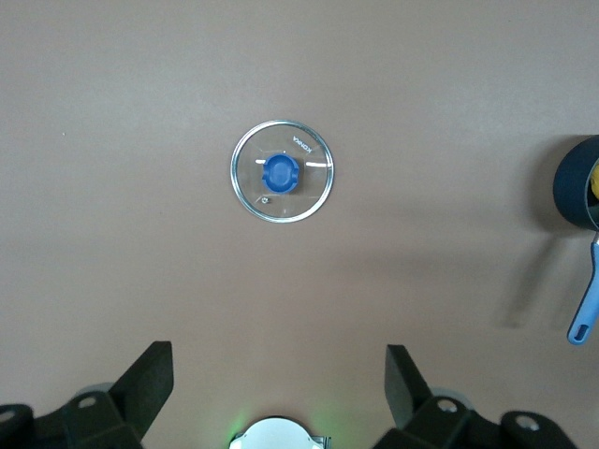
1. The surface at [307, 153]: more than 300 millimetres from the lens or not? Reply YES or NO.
YES
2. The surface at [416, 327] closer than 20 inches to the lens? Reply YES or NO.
NO
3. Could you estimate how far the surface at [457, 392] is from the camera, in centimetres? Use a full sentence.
Measured from the camera, the surface at [457, 392] is 70 centimetres away.
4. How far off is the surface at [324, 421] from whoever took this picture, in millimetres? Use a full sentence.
Looking through the camera, the surface at [324, 421] is about 720 millimetres away.
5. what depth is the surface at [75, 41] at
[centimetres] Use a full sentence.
The surface at [75, 41] appears at a camera distance of 58 centimetres.
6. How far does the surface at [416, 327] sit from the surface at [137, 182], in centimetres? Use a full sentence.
The real-world distance between the surface at [137, 182] and the surface at [416, 327] is approximately 57 centimetres.
